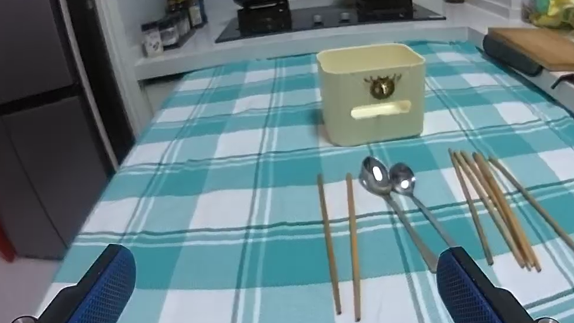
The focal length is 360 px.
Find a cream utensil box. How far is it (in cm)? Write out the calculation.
Location: (373, 87)
Opposite edges: (321, 99), (424, 89)
Size in the image = √((424 - 321)² + (99 - 89)²) = 103 px
Real size ≈ 16.2 cm
Distance = focal length · real size / size in the image = 360 · 16.2 / 103 = 56.6 cm
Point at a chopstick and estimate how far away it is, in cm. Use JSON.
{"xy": [333, 275], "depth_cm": 34.8}
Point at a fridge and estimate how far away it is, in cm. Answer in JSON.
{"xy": [28, 116], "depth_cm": 104.1}
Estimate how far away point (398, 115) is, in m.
0.54
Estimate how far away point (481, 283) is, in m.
0.08
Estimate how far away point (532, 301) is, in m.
0.26
